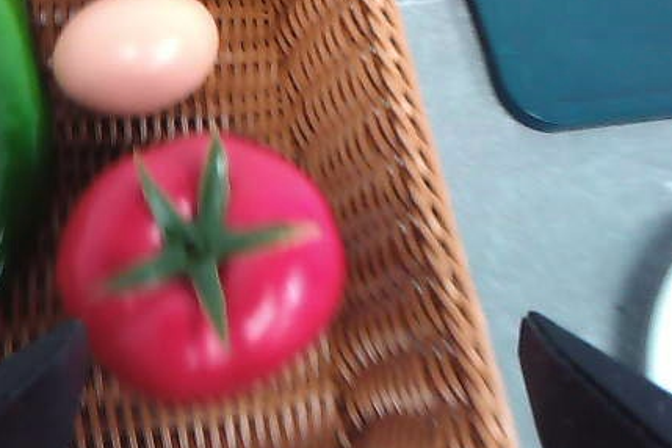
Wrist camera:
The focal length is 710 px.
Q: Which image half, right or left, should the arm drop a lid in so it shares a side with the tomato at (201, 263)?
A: Left
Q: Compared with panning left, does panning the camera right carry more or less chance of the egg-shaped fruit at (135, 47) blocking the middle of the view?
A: Less
